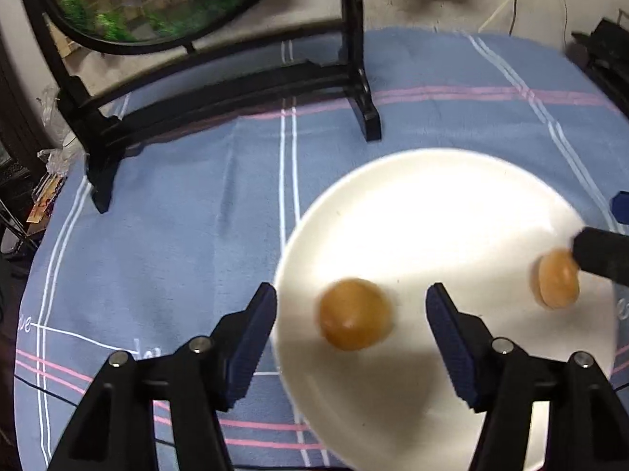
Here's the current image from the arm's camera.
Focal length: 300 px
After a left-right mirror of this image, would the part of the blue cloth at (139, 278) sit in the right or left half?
right
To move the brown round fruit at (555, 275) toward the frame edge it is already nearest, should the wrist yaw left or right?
left
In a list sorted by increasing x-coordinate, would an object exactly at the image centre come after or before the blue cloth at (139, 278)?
after
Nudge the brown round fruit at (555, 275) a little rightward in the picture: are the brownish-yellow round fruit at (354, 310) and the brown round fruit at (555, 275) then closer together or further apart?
further apart
